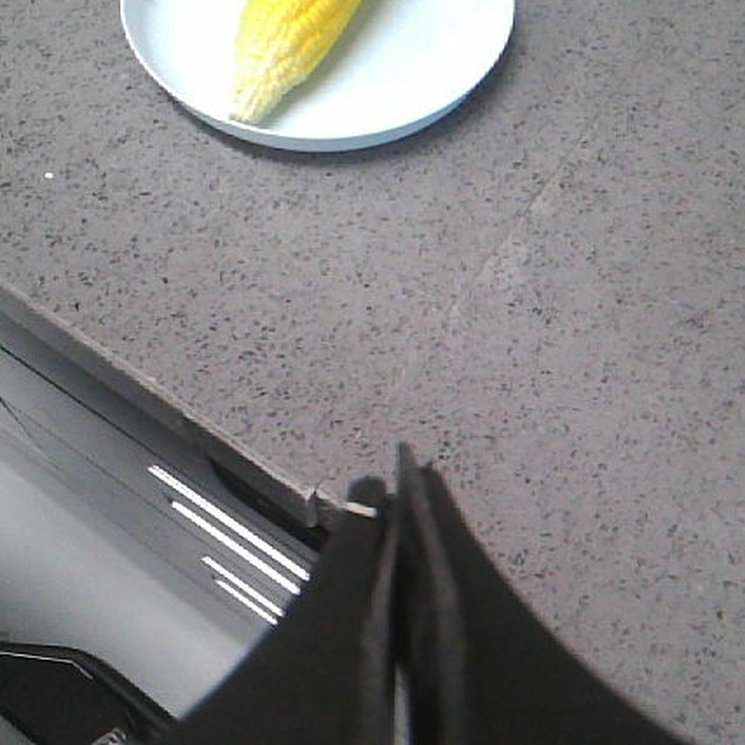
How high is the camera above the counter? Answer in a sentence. The camera is at 29.8 cm.
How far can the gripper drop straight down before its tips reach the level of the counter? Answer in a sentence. The tips are 18.1 cm up.
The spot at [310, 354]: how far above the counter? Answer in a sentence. It's 0.0 cm up.
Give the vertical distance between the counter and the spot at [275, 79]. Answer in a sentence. It's 2.4 cm up.
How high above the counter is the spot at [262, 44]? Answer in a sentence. It's 3.3 cm up.
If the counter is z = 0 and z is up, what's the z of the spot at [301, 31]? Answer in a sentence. It's 3.5 cm up.
